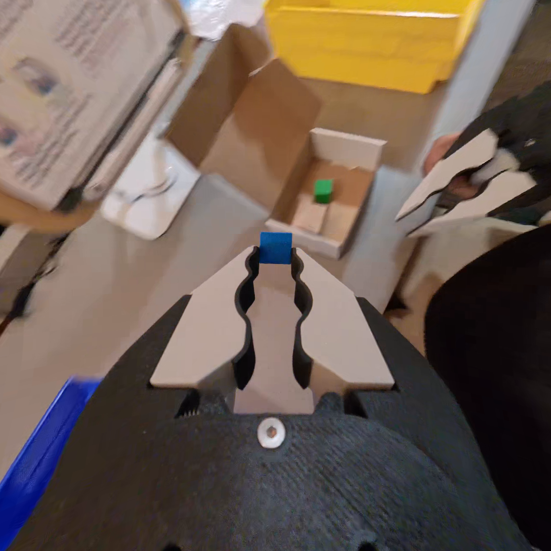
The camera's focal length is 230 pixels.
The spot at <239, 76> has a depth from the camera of 27.7 cm.
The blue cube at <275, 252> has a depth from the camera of 14.2 cm.
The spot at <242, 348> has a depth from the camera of 7.3 cm.
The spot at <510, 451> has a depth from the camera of 23.4 cm.
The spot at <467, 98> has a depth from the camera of 35.0 cm.
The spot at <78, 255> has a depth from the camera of 44.6 cm.
